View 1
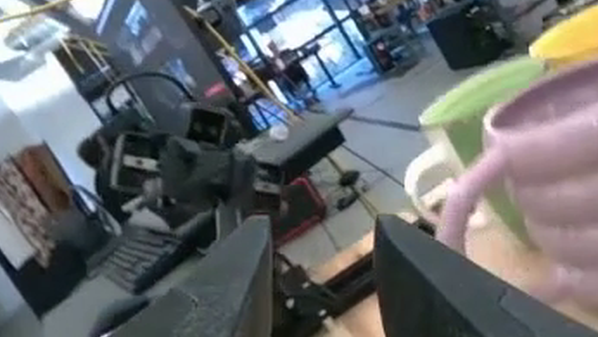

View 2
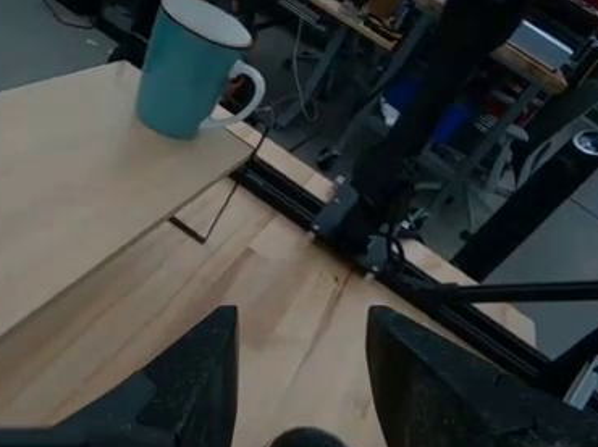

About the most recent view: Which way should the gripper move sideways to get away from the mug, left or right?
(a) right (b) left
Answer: (a)
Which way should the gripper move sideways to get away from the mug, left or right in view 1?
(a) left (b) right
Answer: (a)
